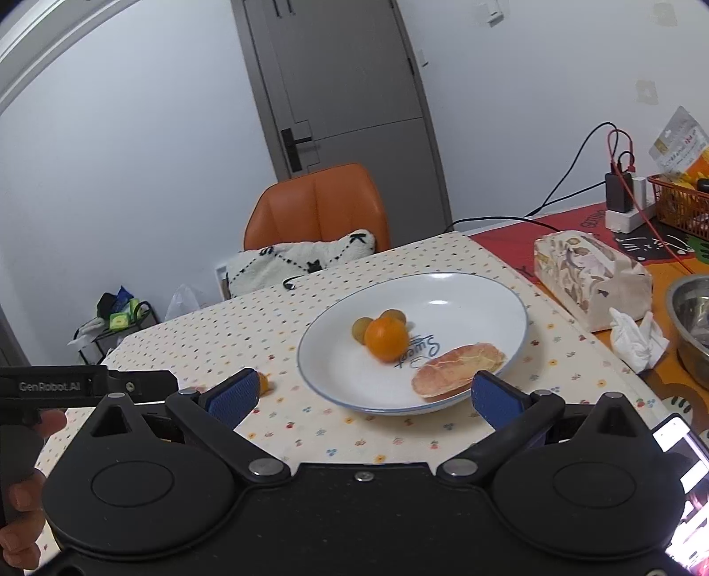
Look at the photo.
- the surface at (x=438, y=95) ↔ the surface at (x=181, y=334) distance: 159 cm.
- nearer to lens (the surface at (x=505, y=457) / the surface at (x=467, y=93)): The surface at (x=505, y=457).
- Distance (the surface at (x=354, y=140), the surface at (x=505, y=457)): 180 cm.
